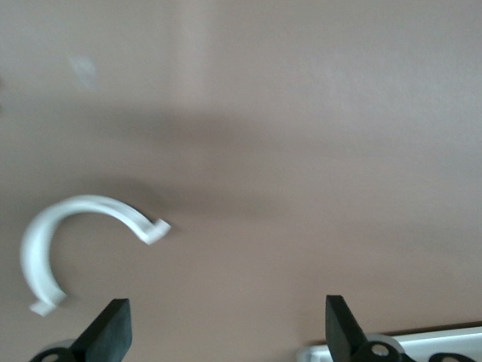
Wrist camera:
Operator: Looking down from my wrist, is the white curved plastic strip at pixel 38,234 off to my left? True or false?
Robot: true
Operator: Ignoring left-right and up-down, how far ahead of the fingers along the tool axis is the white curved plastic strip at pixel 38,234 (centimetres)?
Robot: 22.2cm
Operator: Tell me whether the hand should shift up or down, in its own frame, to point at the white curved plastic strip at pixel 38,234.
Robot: down
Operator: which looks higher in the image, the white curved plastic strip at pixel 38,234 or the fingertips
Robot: the white curved plastic strip at pixel 38,234
